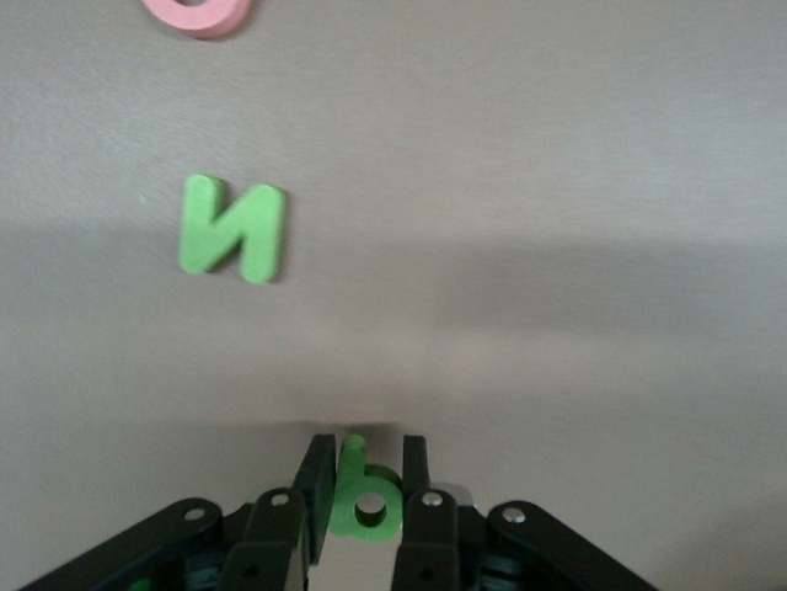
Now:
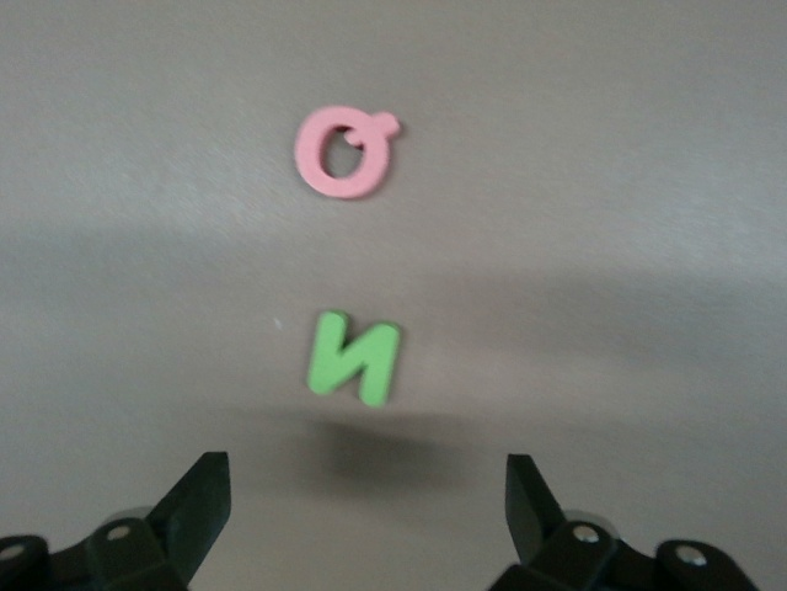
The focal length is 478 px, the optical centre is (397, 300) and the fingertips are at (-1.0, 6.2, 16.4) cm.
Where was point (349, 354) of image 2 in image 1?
[224, 223]
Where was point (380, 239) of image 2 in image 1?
[252, 86]
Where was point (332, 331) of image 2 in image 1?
[202, 197]
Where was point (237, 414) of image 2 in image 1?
[102, 307]
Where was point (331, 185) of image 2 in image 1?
[183, 15]
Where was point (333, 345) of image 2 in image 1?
[205, 214]
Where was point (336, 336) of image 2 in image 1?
[207, 203]
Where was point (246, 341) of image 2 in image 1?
[105, 221]
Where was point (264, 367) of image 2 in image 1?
[130, 250]
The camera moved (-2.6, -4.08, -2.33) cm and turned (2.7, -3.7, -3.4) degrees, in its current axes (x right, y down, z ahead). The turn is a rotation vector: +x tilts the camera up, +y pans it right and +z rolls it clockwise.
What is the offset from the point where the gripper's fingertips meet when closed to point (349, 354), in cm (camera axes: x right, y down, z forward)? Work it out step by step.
Match in image 1: (224, 223)
Lens distortion: small
Corrected for the turn = (224, 223) rotated by (-2.7, 3.7, 3.4) degrees = (263, 238)
Shift in y = 238 − 354 = -116 px
Pixels from centre = 238 − 300 = -62 px
Depth = (focal length × move down − pixels from centre × move ahead) ÷ shift = (478 × (-4.08) − (-62) × (-2.33)) ÷ (-116) = (-1950.24 − 144.46) ÷ (-116) = -2094.7 ÷ (-116) = 18.1 cm
Right of the camera = (x − centre x) × depth ÷ focal length = (349 − 397) × 18.1 ÷ 478 = -1.8 cm
Down from the camera = (y − centre y) × depth ÷ focal length = (354 − 300) × 18.1 ÷ 478 = 2.0 cm
From the fingertips = (right, down, depth) − fingertips = (-1.8, 2.0, 18.1) − (-1.0, 6.2, 16.4) = (-0.8, -4.2, 1.7) cm
Between the fingers? no
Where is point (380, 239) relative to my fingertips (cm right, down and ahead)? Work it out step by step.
Match in image 1: (252, 86)
Lens distortion: small
Corrected for the turn = (252, 86) rotated by (-2.7, 3.7, 3.4) degrees = (299, 109)
Shift in y = 109 − 239 = -130 px
Pixels from centre = 109 − 300 = -191 px
Depth = (focal length × move down − pixels from centre × move ahead) ÷ shift = (478 × (-4.08) − (-191) × (-2.33)) ÷ (-130) = (-1950.24 − 445.03) ÷ (-130) = -2395.27 ÷ (-130) = 18.4 cm
Right of the camera = (x − centre x) × depth ÷ focal length = (380 − 397) × 18.4 ÷ 478 = -0.7 cm
Down from the camera = (y − centre y) × depth ÷ focal length = (239 − 300) × 18.4 ÷ 478 = -2.3 cm
From the fingertips = (right, down, depth) − fingertips = (-0.7, -2.3, 18.4) − (-1.0, 6.2, 16.4) = (0.3, -8.5, 2.0) cm
Between the fingers? no
